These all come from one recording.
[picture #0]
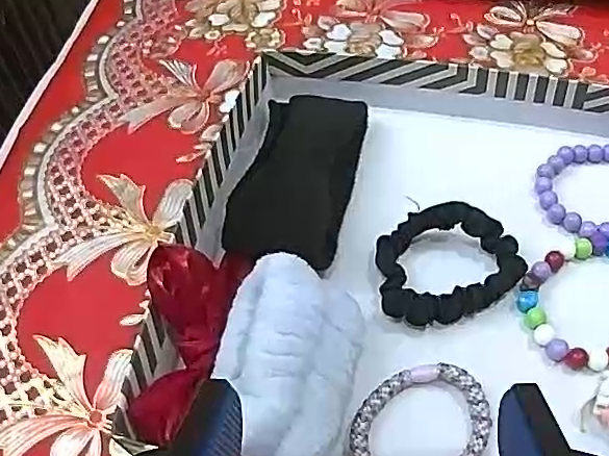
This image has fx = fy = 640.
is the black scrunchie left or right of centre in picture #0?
right
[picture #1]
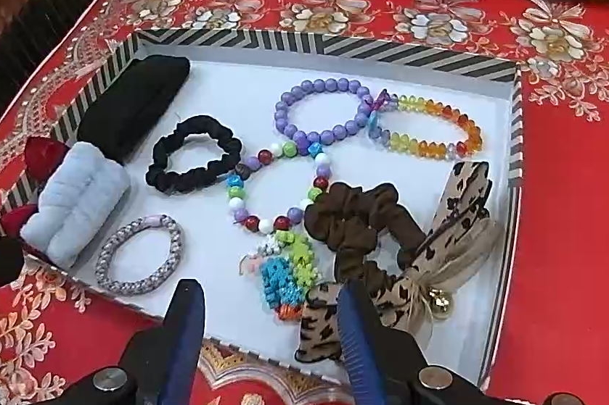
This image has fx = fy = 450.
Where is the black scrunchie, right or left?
left
